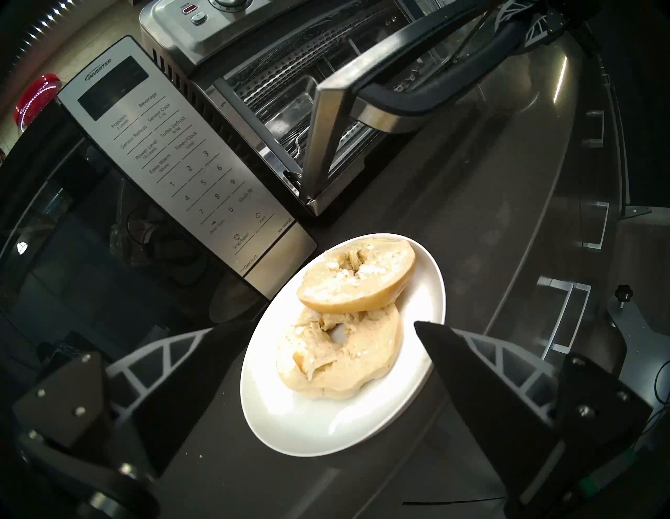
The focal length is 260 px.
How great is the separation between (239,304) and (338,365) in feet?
0.473

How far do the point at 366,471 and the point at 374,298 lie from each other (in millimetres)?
98

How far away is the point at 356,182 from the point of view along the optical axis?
15.21 inches

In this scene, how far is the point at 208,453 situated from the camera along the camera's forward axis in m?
0.198

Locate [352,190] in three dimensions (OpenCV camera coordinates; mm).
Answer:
(29, -101, 379)

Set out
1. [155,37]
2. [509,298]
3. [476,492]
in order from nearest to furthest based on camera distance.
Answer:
[509,298] → [476,492] → [155,37]

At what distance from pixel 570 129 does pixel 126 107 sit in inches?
15.78

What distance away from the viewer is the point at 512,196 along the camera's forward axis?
0.188 meters

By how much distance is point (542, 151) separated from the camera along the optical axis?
19.8 cm

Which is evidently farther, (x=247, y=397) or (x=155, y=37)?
(x=155, y=37)

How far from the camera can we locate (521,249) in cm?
15.4

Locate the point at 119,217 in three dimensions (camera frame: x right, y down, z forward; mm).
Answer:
(-183, -35, 194)

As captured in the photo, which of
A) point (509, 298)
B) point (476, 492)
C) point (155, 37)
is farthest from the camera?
point (155, 37)

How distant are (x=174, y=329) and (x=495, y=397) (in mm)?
260

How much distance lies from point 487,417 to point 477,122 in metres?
0.355

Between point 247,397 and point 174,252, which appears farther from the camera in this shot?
point 174,252

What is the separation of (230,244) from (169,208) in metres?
0.064

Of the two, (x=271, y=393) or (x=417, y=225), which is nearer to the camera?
(x=271, y=393)

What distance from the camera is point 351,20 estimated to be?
0.368 meters

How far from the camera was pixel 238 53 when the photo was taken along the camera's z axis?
0.248 metres

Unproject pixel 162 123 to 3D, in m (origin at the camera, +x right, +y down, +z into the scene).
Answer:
(-0.150, -0.118, 0.200)

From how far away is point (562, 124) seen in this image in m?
0.201

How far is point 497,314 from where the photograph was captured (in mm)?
138
